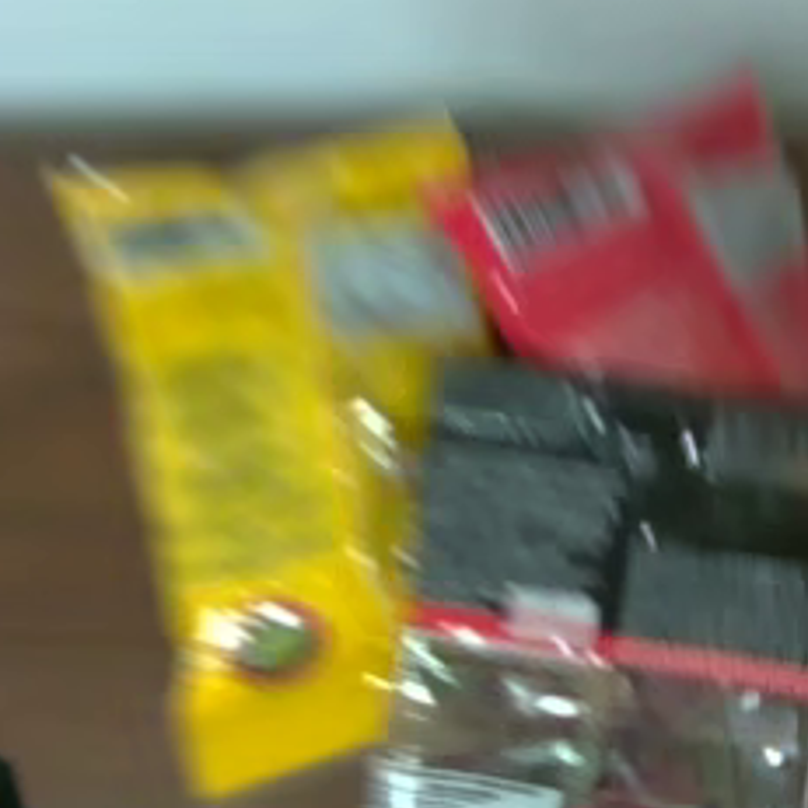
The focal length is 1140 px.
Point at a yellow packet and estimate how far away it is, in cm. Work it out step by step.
Position in the image: (243, 438)
Opposite edges: (172, 170), (309, 764)
Span in pixels = √((309 − 172)² + (764 − 170)²) = 610 px
Actual span ≈ 17.0 cm
Distance from the camera = focal length × actual span ÷ span in pixels = 1140 × 17.0 ÷ 610 = 31.8 cm
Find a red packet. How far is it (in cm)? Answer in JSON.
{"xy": [652, 271], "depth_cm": 31.9}
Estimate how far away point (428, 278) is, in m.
0.32
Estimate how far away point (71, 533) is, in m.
0.33
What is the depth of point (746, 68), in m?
0.35
